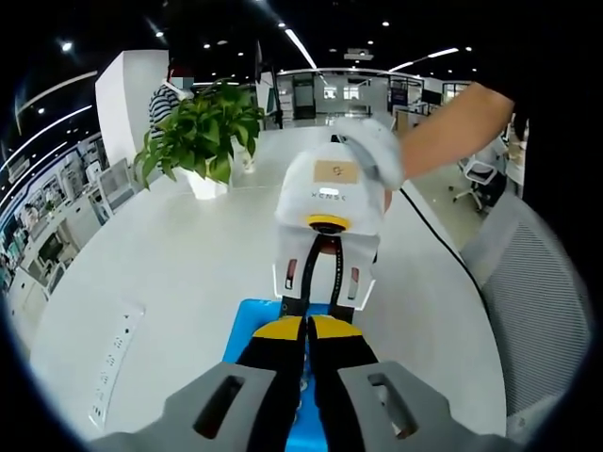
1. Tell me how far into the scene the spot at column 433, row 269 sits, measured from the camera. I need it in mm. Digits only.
282
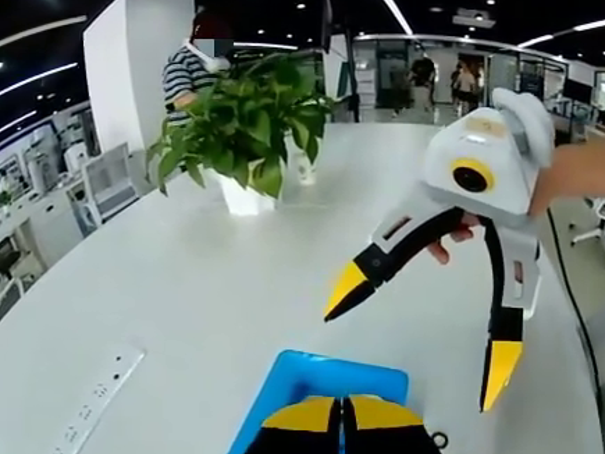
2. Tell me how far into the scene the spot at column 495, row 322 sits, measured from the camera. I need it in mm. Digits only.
150
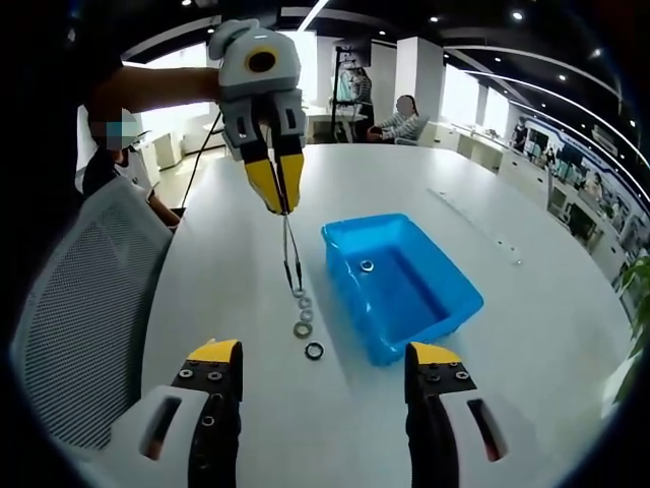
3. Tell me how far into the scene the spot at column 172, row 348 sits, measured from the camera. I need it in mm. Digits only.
170
